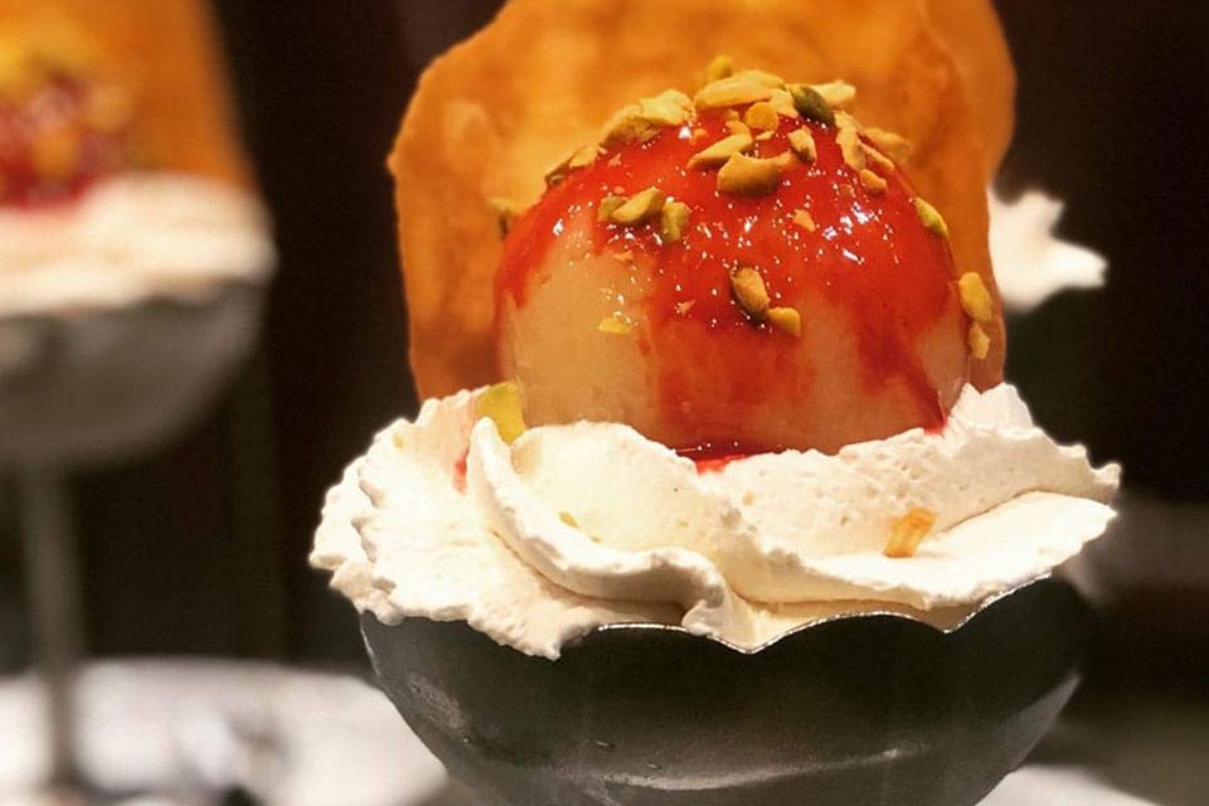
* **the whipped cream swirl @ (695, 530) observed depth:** 24.5 cm
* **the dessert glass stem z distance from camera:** 49.9 cm
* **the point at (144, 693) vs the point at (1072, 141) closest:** the point at (1072, 141)
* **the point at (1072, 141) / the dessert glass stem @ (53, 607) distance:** 28.5 cm
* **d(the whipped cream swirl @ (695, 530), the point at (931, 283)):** 4.5 cm
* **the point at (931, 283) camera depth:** 26.0 cm
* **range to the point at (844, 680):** 23.2 cm
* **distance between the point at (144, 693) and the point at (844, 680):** 24.3 cm
